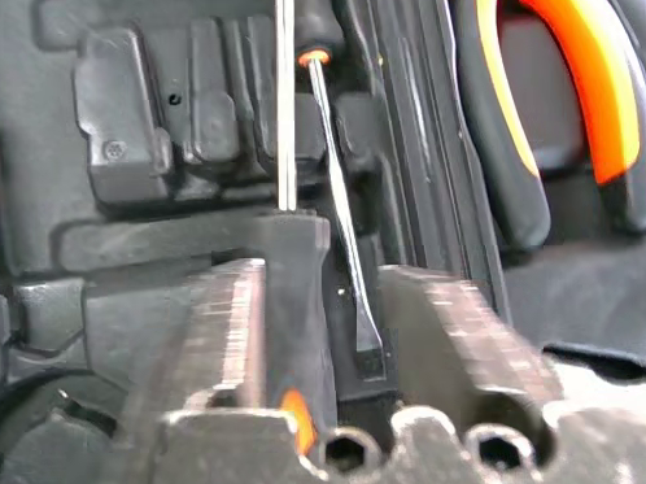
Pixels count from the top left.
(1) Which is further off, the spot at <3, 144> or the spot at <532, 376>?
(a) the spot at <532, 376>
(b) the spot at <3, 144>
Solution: b
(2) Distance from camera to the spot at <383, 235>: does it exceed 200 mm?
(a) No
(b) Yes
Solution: a
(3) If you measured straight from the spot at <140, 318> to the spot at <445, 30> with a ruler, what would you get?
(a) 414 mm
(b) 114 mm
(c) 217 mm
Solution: b
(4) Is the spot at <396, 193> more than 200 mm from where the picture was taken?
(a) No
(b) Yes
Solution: a
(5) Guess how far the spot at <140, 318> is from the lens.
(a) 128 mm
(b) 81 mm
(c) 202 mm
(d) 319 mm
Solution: a
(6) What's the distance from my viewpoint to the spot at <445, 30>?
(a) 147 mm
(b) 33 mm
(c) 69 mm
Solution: a
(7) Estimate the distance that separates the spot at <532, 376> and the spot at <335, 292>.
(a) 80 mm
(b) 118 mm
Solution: a
